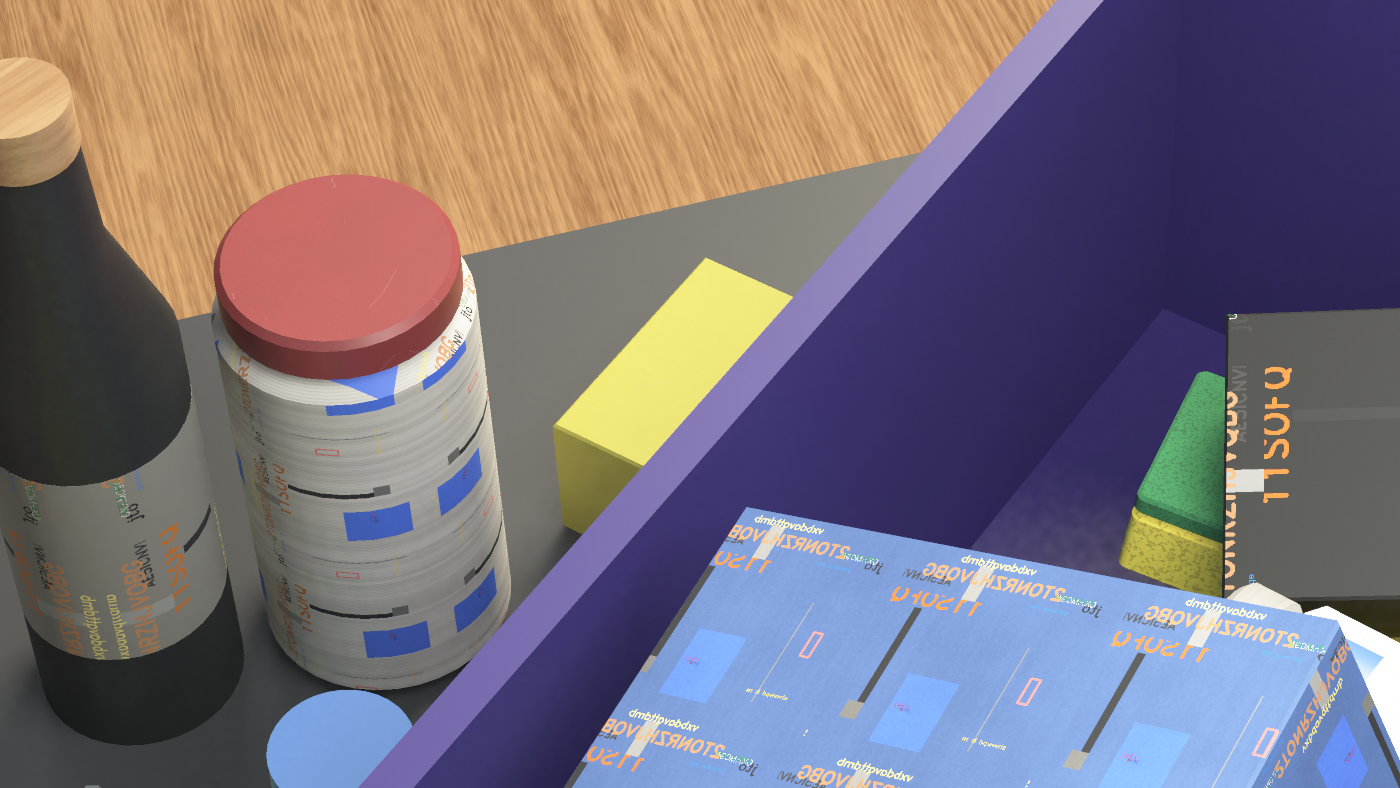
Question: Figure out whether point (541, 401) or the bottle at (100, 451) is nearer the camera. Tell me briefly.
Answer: The bottle at (100, 451) is in front.

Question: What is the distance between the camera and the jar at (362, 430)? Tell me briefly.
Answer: Approximately 109.9 cm.

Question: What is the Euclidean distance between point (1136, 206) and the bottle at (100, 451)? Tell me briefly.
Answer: 32.7 cm

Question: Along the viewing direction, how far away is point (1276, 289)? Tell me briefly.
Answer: Estimated at 123.8 cm.

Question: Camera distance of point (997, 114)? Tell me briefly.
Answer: It's 109.7 cm away.

